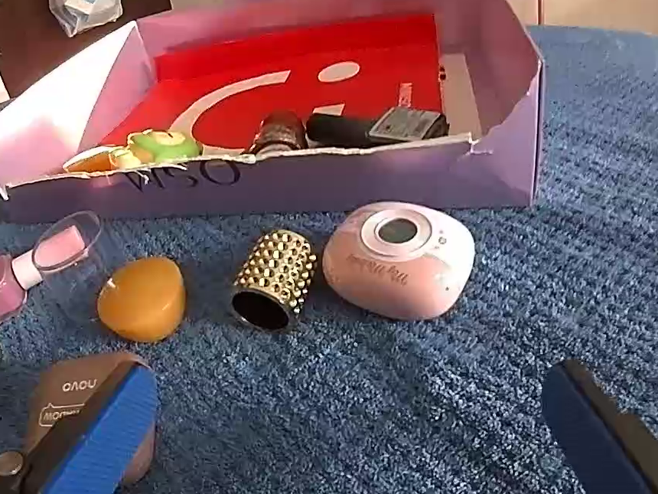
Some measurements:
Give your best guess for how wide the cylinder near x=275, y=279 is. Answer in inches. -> 1.0
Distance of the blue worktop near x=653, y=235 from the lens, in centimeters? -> 16.7
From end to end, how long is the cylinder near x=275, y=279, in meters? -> 0.037
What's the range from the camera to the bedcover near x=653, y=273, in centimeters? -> 15.4
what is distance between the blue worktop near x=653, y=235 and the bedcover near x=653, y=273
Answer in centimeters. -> 2.2
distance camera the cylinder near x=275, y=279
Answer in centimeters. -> 15.5
